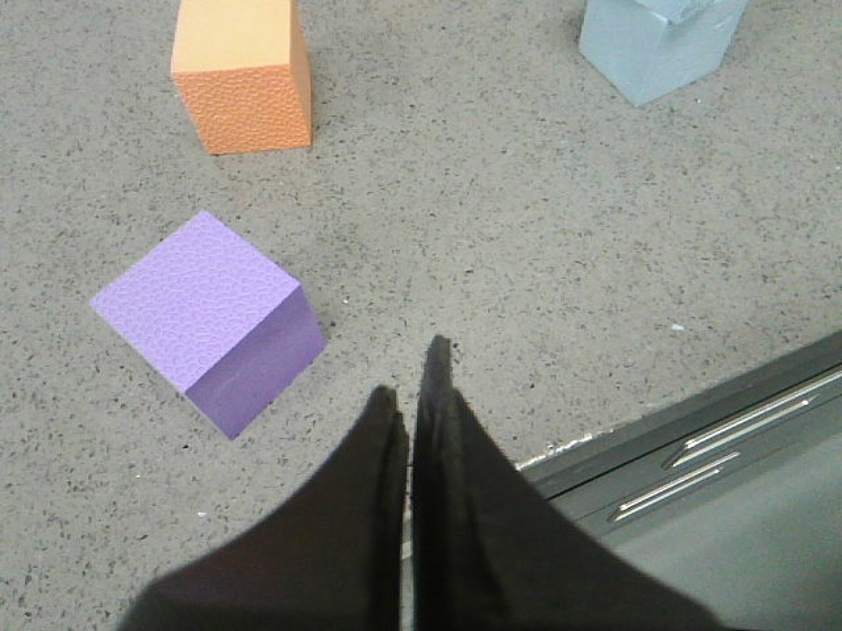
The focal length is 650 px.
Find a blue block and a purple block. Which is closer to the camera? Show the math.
Blue block: pixel (650, 46), depth ≈ 34.5 cm
Purple block: pixel (224, 322), depth ≈ 24.9 cm
Comparison: 24.9 < 34.5
Closer to the camera: purple block
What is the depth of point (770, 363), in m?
0.298
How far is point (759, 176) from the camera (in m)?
0.349
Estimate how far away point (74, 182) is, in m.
0.367
